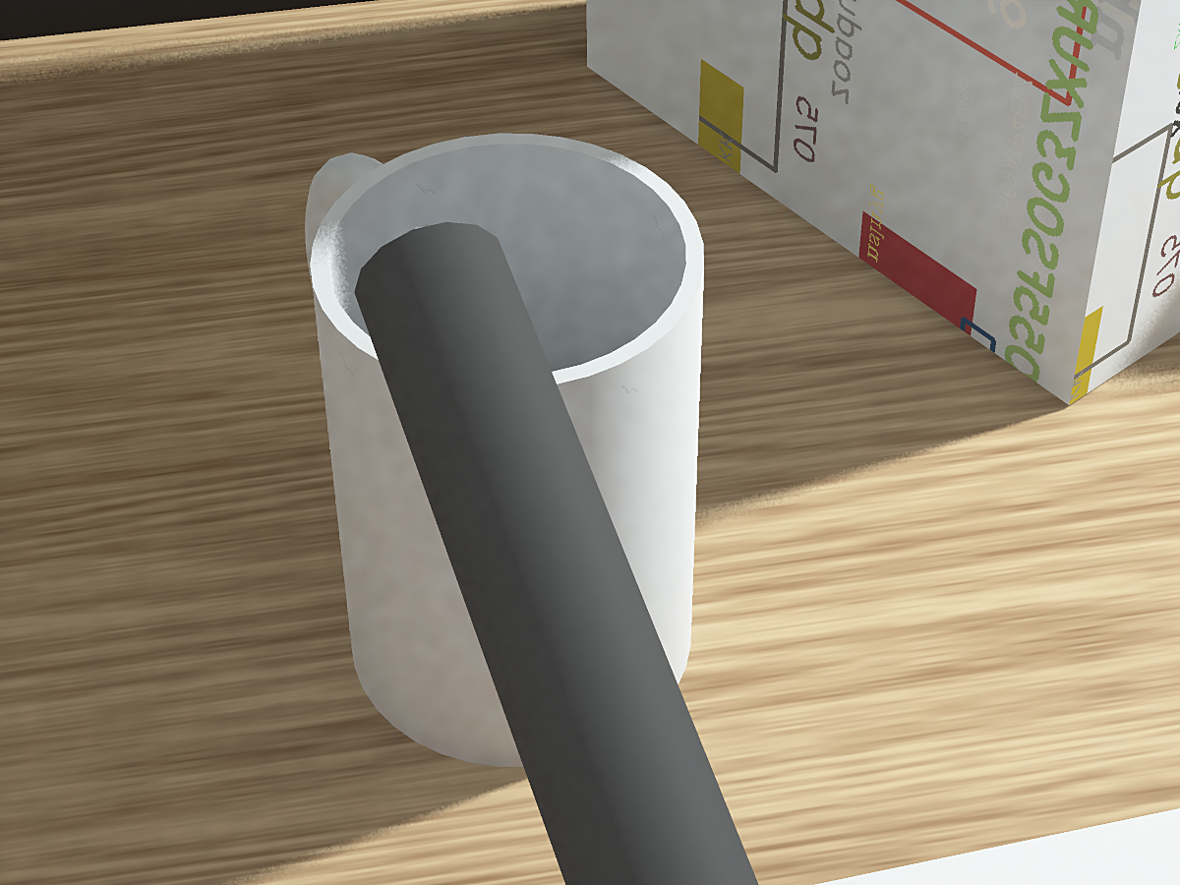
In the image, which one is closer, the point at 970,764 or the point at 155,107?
the point at 970,764

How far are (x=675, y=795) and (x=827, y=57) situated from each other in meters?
0.277

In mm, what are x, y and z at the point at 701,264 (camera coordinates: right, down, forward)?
(19, -30, 419)

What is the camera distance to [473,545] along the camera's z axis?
32.0 cm

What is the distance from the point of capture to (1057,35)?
0.482 m

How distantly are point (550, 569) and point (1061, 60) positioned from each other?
0.705 feet

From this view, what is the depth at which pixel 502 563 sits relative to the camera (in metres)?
0.316

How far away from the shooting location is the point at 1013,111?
1.647ft

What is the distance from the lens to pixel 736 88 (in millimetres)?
573

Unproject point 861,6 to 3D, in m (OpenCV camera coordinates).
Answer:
(0.057, -0.091, 0.524)

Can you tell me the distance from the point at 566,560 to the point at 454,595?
0.399 ft

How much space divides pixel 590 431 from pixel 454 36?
0.245m

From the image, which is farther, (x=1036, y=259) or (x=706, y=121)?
(x=706, y=121)

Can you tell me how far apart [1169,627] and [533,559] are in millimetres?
212

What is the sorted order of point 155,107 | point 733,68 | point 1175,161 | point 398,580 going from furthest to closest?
point 155,107 → point 733,68 → point 1175,161 → point 398,580

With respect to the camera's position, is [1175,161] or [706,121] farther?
[706,121]

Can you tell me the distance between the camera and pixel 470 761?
0.466m

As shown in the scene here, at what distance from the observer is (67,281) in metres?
0.563

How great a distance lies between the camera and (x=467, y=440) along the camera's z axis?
1.070 feet

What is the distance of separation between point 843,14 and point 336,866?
0.209 m

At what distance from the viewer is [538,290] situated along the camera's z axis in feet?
1.528

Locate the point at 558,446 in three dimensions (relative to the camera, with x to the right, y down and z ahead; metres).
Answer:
(-0.004, 0.001, 0.327)

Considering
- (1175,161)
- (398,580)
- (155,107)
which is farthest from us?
(155,107)
